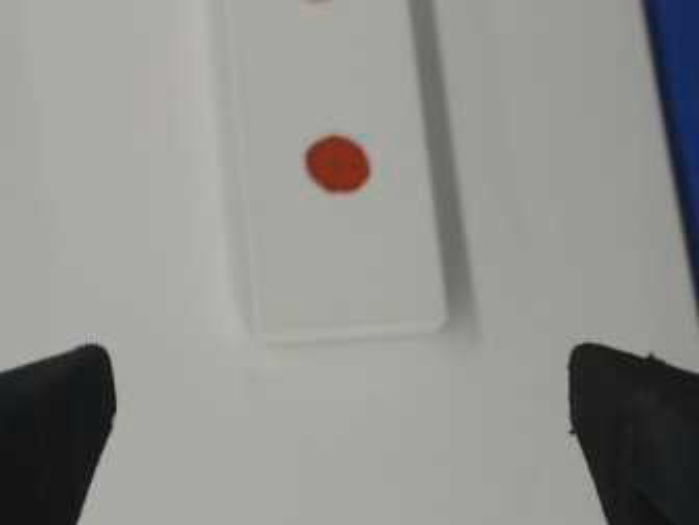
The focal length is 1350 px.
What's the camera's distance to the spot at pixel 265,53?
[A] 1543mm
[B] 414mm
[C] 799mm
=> B
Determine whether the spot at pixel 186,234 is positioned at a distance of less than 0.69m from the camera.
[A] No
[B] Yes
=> B
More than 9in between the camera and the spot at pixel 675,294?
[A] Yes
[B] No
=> A
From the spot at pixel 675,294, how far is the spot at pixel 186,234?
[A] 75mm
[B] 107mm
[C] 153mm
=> C
